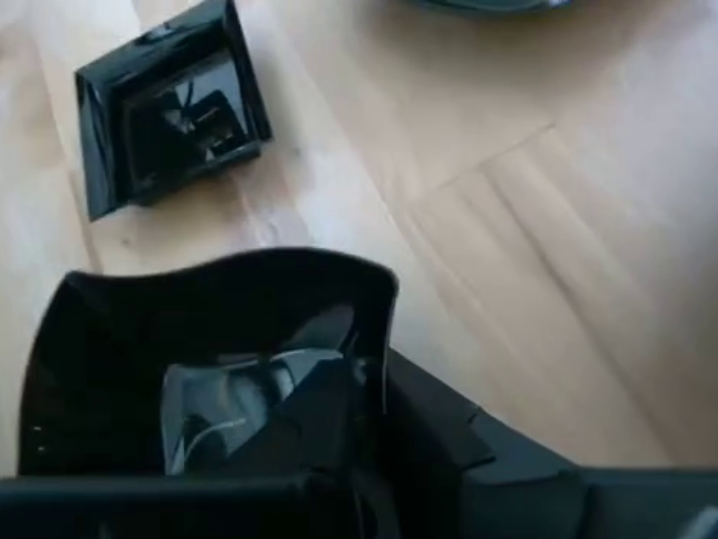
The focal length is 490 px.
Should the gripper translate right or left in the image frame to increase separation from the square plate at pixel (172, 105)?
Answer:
right
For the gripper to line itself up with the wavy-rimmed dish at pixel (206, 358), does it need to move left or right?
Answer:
left
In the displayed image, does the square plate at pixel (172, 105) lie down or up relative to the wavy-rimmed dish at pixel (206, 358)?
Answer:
up
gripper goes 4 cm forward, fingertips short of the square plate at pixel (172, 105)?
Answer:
yes
